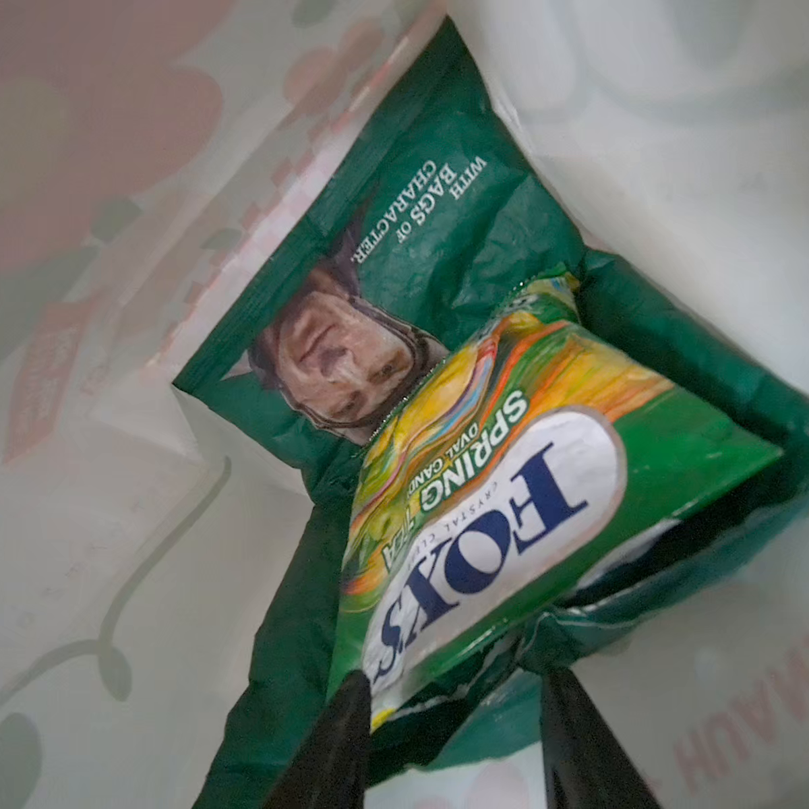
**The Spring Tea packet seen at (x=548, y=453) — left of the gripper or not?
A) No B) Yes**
A

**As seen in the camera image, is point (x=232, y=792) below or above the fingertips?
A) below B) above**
A

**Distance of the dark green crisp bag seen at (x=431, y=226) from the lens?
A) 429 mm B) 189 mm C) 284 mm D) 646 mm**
B

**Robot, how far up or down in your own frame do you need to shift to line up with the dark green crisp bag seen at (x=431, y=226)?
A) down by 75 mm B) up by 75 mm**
B

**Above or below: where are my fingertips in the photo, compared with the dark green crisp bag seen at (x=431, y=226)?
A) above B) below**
B

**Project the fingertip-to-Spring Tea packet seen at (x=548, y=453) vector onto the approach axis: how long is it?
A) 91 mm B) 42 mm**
B

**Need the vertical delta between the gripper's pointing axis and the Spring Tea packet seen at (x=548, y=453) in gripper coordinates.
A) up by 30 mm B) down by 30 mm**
A

